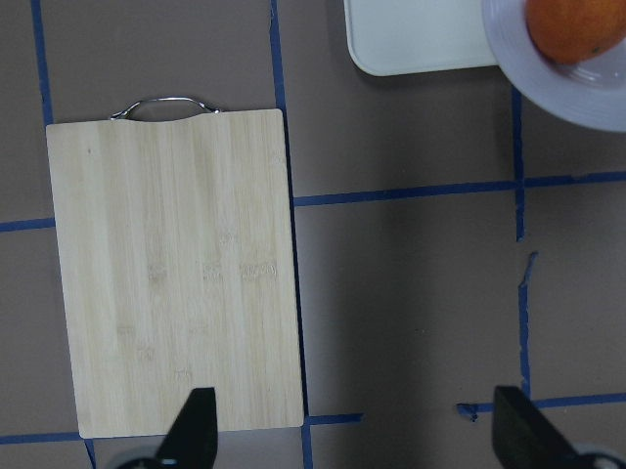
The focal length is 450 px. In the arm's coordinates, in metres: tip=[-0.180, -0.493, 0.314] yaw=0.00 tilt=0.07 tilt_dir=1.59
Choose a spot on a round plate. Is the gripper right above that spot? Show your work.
Round plate: at (583, 93)
Going straight down, the gripper lands at: (330, 277)
Offset right in the image ≈ 0.193 m
Offset up in the image ≈ 0.154 m
Image right, in the arm's axes = (cos(yaw), sin(yaw)) = (cos(0.00), sin(0.00)) = (1.000, 0.000)
Image up, in the arm's axes = (-sin(yaw), cos(yaw)) = (0.000, 1.000)
Move = offset right × image right + offset up × image up = 0.193 × (1.000, 0.000) + 0.154 × (0.000, 1.000) = (0.193, 0.154) m
New position = tip + move = (-0.180, -0.493) + (0.193, 0.154) = (0.013, -0.339) m
Distance to move = √(0.193² + 0.154²) = 0.247 m
Lined up (within 0.02 m)? 0.247 ≥ 0.02, so no
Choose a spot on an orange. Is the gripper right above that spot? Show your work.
Orange: at (572, 31)
Going straight down, the gripper lands at: (330, 277)
Offset right in the image ≈ 0.170 m
Offset up in the image ≈ 0.190 m
Image right, in the arm's axes = (cos(yaw), sin(yaw)) = (cos(0.00), sin(0.00)) = (1.000, 0.000)
Image up, in the arm's axes = (-sin(yaw), cos(yaw)) = (0.000, 1.000)
Move = offset right × image right + offset up × image up = 0.170 × (1.000, 0.000) + 0.190 × (0.000, 1.000) = (0.170, 0.190) m
New position = tip + move = (-0.180, -0.493) + (0.170, 0.190) = (-0.010, -0.303) m
Distance to move = √(0.170² + 0.190²) = 0.255 m
Lined up (within 0.02 m)? 0.255 ≥ 0.02, so no
